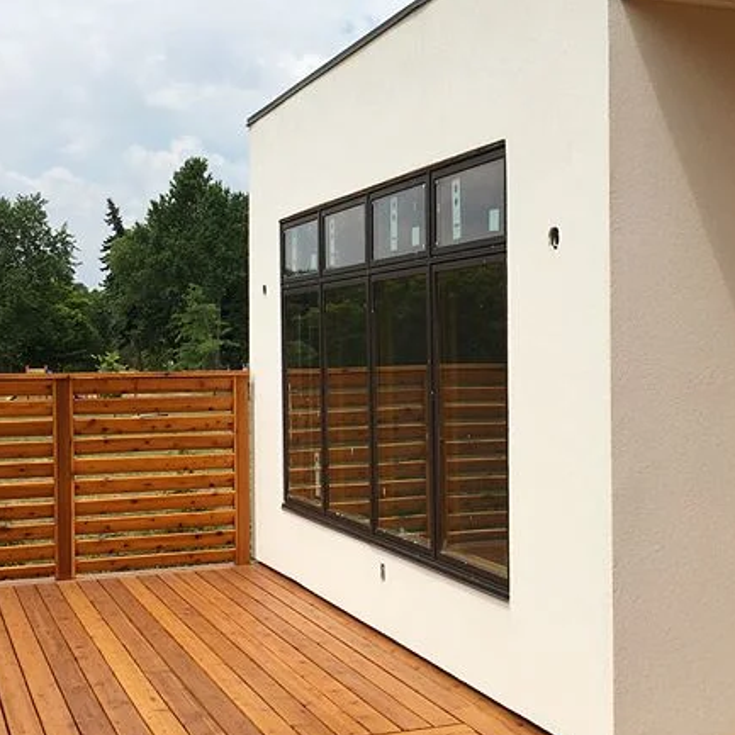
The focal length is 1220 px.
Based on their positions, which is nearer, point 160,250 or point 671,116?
point 671,116

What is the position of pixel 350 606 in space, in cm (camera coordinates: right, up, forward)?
(-9, -122, 621)

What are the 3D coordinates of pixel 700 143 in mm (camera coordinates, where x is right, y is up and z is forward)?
(1058, 712, 3845)

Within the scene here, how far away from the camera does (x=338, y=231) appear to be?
21.0ft

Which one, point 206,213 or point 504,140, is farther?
point 206,213

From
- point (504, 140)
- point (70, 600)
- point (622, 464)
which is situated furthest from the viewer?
point (70, 600)

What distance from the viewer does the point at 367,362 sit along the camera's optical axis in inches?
237

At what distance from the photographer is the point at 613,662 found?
3.72m

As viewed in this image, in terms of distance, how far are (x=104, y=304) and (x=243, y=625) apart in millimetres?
52352

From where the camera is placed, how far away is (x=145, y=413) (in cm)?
774

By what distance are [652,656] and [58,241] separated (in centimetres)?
5776

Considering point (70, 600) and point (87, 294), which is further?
point (87, 294)

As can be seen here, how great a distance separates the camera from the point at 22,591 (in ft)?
23.5

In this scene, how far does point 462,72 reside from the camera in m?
4.81

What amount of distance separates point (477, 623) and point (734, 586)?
1172 mm

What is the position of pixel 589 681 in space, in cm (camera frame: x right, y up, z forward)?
(71, -101, 387)

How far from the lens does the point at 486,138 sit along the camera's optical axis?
461 centimetres

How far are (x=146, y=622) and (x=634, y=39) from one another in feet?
13.0

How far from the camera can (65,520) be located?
24.6ft

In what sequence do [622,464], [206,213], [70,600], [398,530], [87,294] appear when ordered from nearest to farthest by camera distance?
1. [622,464]
2. [398,530]
3. [70,600]
4. [206,213]
5. [87,294]

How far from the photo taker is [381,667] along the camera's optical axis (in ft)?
17.1

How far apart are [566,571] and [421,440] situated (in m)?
1.41

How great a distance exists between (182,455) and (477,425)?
346 centimetres
